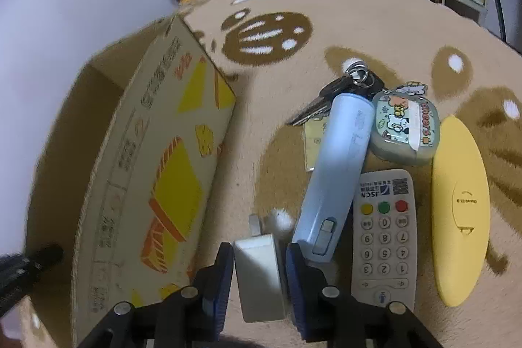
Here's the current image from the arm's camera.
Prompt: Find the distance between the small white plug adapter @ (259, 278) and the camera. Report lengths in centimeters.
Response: Roughly 11.4 centimeters.

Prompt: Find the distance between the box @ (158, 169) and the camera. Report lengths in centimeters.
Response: Roughly 12.3 centimeters.

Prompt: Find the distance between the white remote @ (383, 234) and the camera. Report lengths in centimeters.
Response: Roughly 11.6 centimeters.

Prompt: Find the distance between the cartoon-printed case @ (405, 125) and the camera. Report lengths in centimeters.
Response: Roughly 12.1 centimeters.

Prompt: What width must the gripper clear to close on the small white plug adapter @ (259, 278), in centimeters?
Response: Roughly 2.4 centimeters.

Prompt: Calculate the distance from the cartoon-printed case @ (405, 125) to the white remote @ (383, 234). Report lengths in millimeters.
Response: Roughly 74 millimeters.

